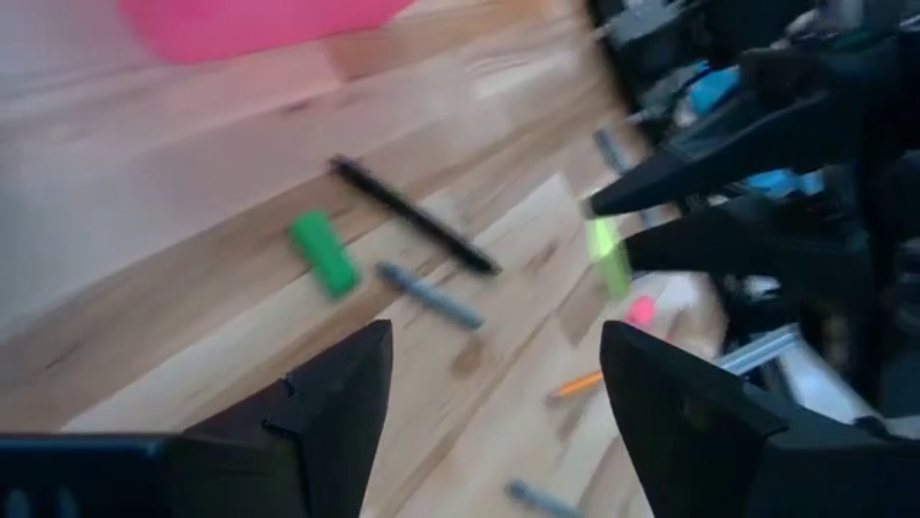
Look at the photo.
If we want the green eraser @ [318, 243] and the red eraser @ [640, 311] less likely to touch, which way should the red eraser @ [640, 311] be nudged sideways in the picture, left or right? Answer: right
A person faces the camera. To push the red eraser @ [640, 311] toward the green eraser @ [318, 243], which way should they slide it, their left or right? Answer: right
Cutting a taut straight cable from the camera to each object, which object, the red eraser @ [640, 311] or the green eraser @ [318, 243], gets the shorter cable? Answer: the green eraser
